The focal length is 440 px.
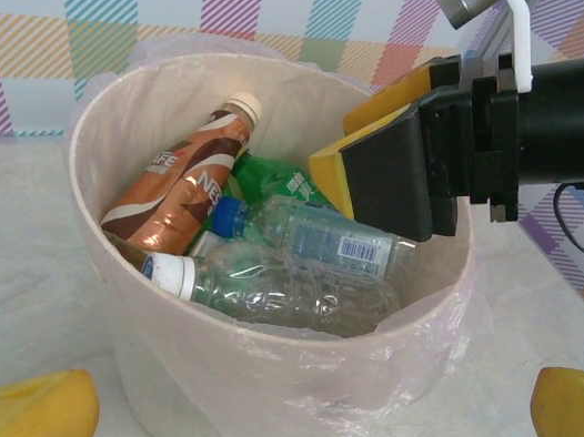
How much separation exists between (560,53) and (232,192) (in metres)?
0.731

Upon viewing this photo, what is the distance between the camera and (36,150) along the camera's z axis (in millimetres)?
632

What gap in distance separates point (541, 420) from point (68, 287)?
0.521m

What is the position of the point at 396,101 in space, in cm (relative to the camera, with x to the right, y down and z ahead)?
(6.2, -6.9, 25.5)

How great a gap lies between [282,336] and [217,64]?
0.819 feet

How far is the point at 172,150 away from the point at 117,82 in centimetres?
5.9

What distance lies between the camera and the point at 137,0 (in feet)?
1.934

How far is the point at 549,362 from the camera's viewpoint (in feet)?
1.991

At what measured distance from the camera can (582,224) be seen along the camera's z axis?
0.786 m

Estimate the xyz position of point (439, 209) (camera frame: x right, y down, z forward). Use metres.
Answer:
(0.066, -0.004, 0.192)

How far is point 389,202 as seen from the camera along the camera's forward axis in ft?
0.640

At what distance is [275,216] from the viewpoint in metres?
0.332

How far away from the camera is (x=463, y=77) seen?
0.627 feet

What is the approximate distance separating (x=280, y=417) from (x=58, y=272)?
0.405m

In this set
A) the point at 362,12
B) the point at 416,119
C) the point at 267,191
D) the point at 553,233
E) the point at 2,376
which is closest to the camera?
the point at 416,119

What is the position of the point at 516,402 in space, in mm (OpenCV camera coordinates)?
(296, 242, 551)

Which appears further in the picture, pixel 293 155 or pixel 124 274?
pixel 293 155

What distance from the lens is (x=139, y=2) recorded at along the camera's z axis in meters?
0.592

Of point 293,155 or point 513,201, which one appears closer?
point 513,201

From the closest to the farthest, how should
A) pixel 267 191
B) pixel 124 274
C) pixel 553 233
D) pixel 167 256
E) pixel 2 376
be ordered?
pixel 124 274 → pixel 167 256 → pixel 267 191 → pixel 2 376 → pixel 553 233

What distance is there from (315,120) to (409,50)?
532 mm

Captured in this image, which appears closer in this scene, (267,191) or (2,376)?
(267,191)

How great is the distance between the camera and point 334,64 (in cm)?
79.4
